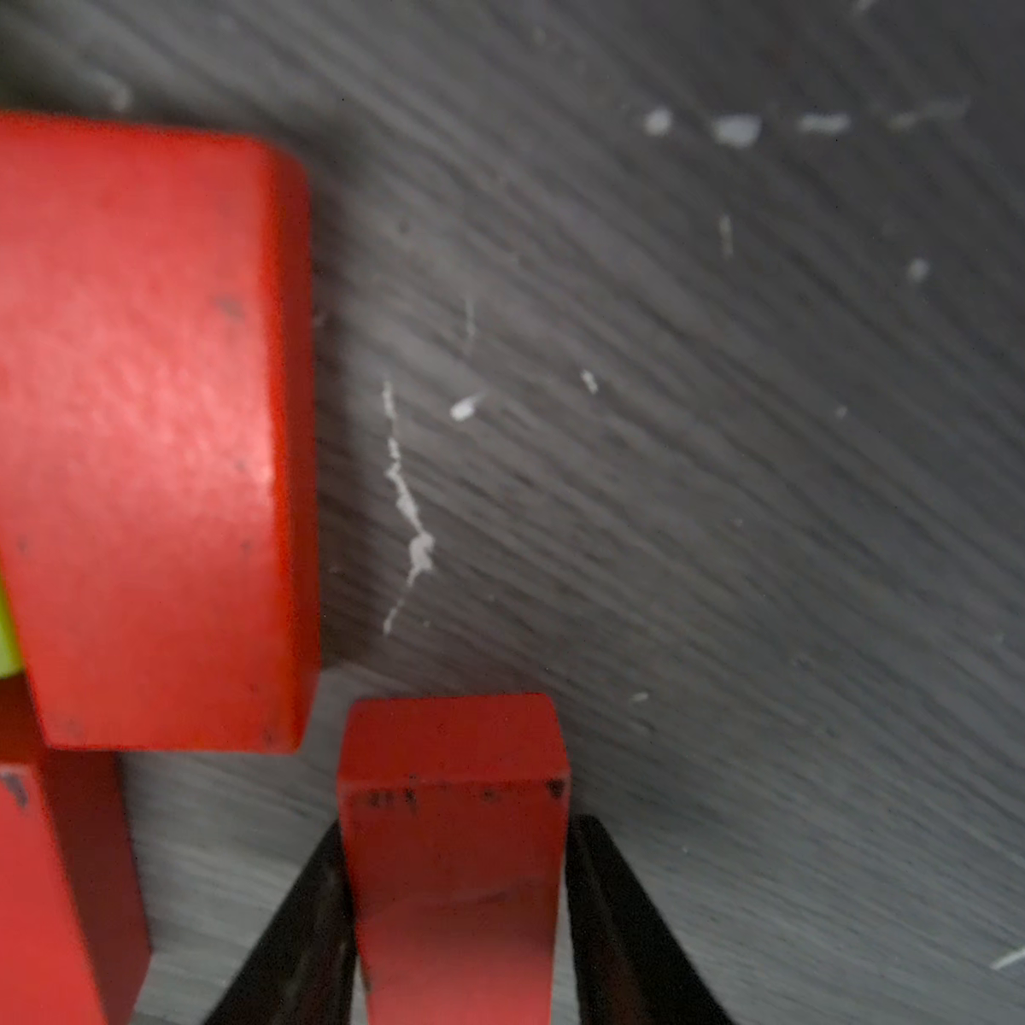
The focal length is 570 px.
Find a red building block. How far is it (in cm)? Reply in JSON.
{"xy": [416, 859], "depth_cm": 7.6}
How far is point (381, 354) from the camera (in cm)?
6.2
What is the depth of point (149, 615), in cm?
5.8
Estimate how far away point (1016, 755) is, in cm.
9.0
